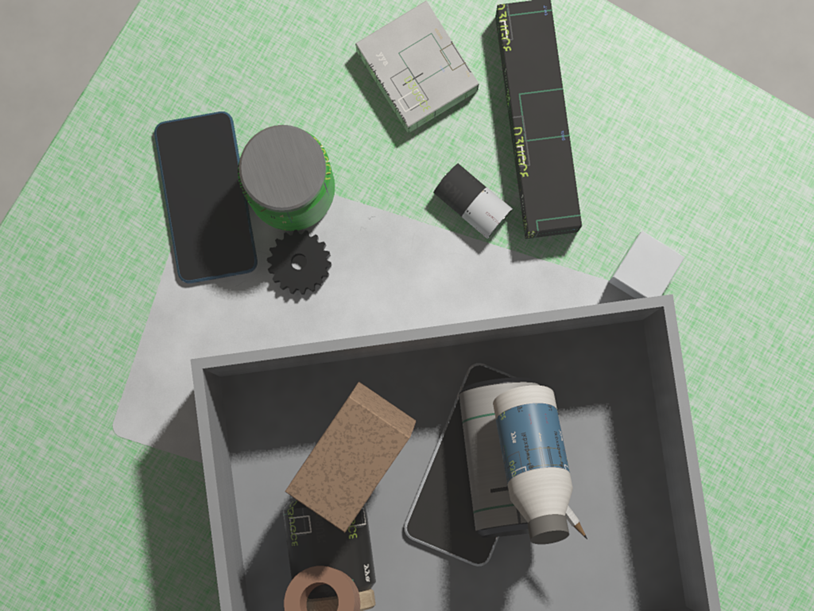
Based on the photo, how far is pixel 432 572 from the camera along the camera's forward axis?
1364 millimetres

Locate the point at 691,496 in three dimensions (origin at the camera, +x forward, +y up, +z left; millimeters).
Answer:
(1259, -148, -220)

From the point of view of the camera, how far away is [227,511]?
1304 millimetres

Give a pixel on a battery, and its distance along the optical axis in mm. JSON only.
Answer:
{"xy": [472, 200], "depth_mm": 1365}

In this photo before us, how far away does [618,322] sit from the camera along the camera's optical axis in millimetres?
1378

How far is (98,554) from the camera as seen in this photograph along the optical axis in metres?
1.370

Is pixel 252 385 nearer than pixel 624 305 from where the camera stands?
No

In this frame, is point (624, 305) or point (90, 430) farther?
point (90, 430)

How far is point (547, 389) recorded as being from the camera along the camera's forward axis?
1.264 m

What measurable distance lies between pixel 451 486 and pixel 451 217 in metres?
0.230

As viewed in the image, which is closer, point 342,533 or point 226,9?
point 342,533

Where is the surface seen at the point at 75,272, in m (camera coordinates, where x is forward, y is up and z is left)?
(1.394, 0.028, 0.284)

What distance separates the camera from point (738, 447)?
1.376m

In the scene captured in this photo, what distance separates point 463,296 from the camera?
139.0 centimetres

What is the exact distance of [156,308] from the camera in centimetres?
139.0

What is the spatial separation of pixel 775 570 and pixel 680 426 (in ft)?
0.619

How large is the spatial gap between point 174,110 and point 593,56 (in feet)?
1.202

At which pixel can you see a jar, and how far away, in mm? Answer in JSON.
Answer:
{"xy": [331, 552], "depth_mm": 1298}

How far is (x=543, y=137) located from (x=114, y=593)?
1.729ft
